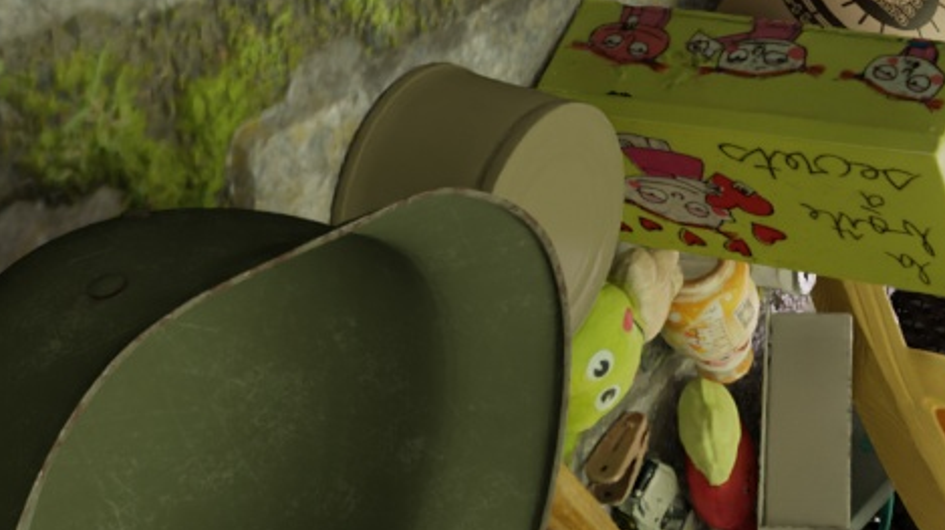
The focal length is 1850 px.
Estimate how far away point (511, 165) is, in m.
0.796
